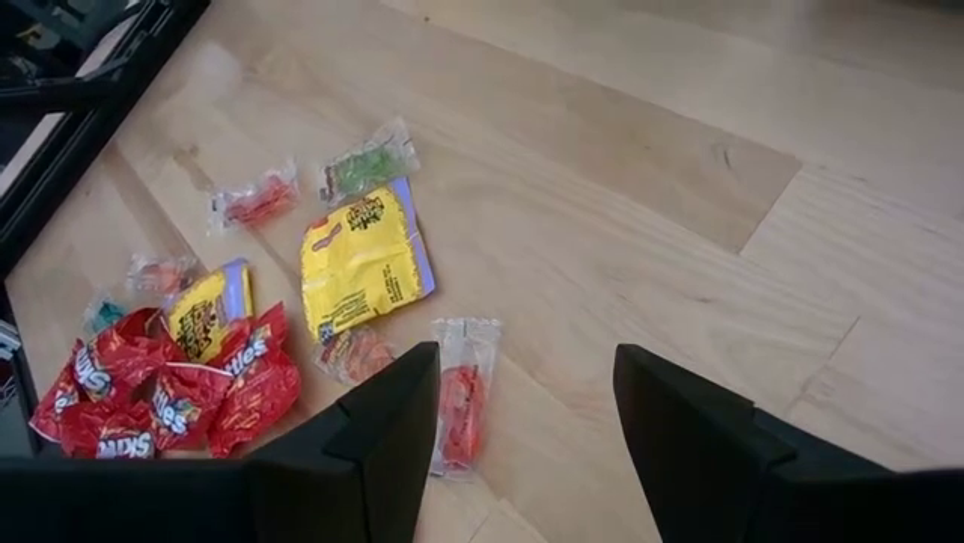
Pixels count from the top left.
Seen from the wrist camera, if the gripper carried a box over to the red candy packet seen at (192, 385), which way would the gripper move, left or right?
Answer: left
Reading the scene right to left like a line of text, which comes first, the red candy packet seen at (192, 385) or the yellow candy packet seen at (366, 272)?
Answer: the yellow candy packet
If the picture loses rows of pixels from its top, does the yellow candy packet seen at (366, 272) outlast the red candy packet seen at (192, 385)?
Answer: no
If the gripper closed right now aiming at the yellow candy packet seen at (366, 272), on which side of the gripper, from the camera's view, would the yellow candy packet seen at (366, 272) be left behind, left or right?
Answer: left
